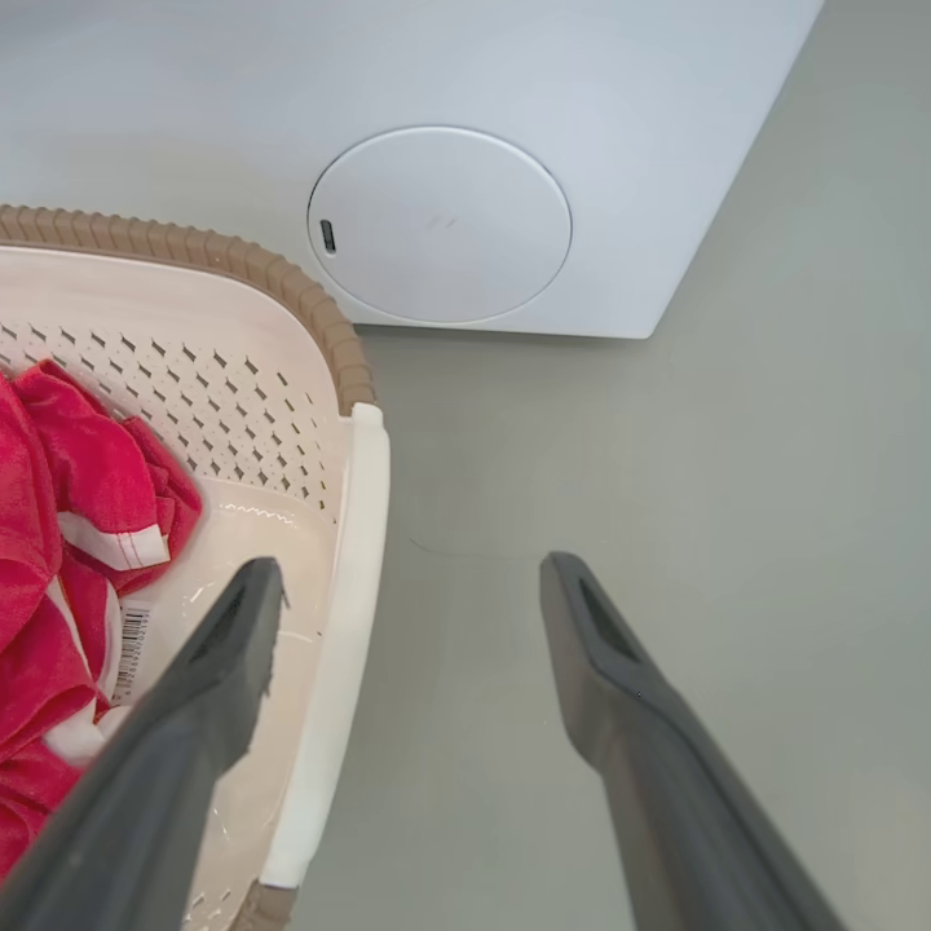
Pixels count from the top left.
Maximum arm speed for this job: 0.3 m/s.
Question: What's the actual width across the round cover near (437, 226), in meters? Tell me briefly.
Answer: Looks like 0.116 m.

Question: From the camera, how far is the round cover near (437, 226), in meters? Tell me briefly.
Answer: About 0.284 m.

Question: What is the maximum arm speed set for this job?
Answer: 0.3 m/s

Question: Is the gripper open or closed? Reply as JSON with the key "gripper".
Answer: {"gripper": "open"}

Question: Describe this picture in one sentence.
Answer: A gripper with two dark fingers is over a beige and brown basket holding red and white cloth, next to a white appliance-like panel on a grey-green floor.

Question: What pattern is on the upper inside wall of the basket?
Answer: It has rows of small diamond-shaped holes.

